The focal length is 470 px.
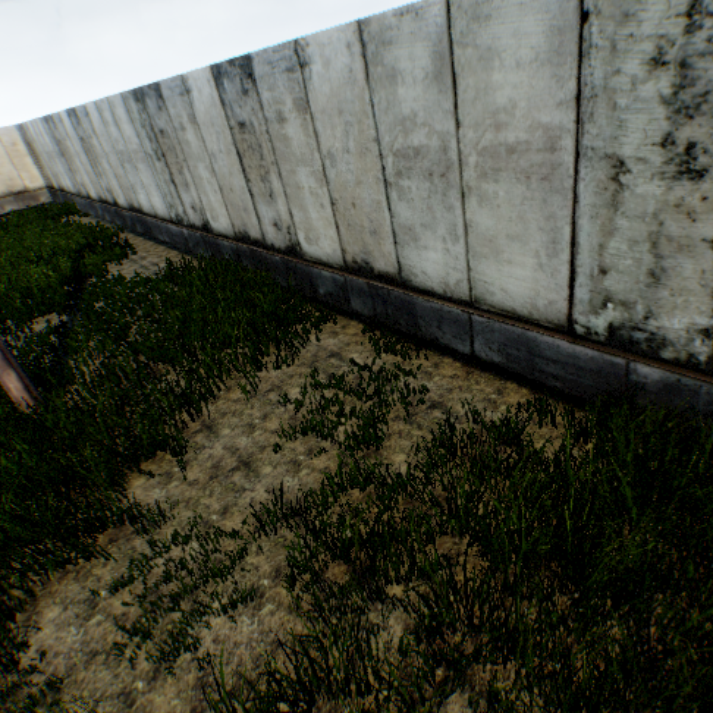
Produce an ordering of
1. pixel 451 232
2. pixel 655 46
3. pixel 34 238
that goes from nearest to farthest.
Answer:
1. pixel 655 46
2. pixel 451 232
3. pixel 34 238

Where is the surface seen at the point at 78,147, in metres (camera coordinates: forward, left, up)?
(16.63, 9.18, 7.00)

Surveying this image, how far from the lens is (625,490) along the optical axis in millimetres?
3179

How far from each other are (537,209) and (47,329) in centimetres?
902

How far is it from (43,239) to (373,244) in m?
14.3

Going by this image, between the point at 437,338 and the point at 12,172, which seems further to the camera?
the point at 12,172

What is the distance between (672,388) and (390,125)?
12.6 ft

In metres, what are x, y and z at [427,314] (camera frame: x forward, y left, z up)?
(6.01, -0.95, 0.54)

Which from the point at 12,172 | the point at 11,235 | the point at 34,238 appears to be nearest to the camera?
the point at 34,238

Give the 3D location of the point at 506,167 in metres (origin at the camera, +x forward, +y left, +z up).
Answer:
(4.18, -1.39, 1.73)

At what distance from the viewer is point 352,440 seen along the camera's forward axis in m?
5.05

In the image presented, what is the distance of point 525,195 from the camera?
4.15 m

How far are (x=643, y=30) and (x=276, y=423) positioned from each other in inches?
194

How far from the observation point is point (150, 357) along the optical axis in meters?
7.61

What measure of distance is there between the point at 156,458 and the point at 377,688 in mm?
3867

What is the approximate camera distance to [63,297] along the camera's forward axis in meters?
11.1

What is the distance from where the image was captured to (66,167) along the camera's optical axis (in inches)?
779

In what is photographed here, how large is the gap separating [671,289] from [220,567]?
435 centimetres

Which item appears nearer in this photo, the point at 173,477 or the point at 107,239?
the point at 173,477

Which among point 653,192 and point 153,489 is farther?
point 153,489

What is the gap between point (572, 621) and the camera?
10.0 feet

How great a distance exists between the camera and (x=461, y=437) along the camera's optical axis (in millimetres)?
4414

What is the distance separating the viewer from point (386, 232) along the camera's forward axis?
19.6ft
